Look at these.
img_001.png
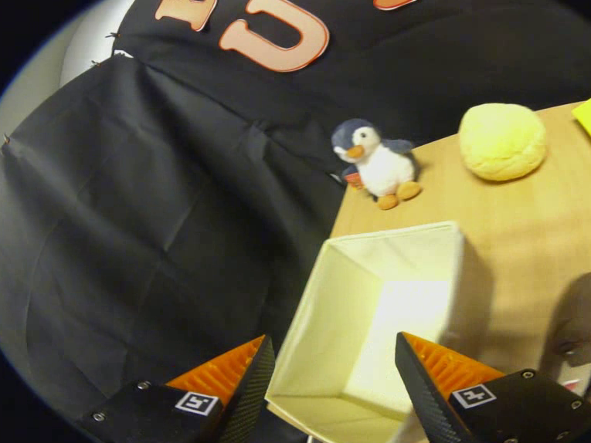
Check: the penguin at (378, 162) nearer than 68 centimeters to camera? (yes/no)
Yes
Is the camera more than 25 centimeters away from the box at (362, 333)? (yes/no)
Yes
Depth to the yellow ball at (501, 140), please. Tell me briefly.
Roughly 27.2 centimeters from the viewpoint.
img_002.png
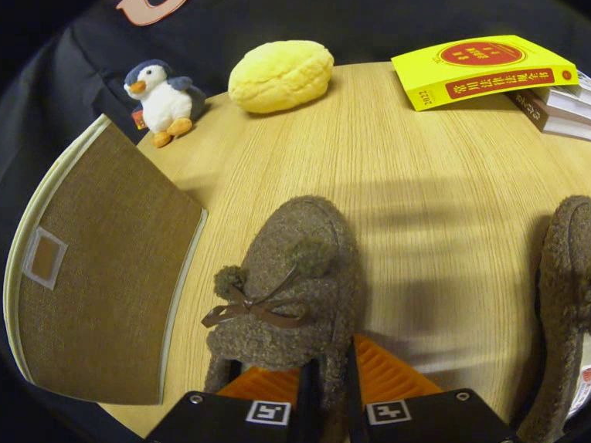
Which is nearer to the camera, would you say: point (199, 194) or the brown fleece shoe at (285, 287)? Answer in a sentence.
The brown fleece shoe at (285, 287) is nearer.
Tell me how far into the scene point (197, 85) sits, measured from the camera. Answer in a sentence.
It's about 65.4 centimeters away.
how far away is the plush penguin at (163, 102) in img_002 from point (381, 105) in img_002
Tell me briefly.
~40.1 centimeters
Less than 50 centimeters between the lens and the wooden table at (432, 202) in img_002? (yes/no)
Yes
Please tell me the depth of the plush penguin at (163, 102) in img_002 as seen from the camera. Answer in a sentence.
The camera is 39.8 centimeters from the plush penguin at (163, 102) in img_002.
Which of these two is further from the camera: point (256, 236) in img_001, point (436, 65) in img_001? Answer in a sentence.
The farther one is point (256, 236) in img_001.
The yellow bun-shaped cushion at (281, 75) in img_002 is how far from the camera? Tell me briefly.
Roughly 29.6 centimeters from the viewpoint.
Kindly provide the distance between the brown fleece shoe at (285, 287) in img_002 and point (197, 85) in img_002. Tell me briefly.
Around 81.6 centimeters, point to point.
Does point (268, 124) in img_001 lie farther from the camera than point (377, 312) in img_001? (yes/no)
Yes
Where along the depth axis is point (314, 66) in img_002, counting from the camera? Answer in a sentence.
Its depth is about 29.5 centimeters.
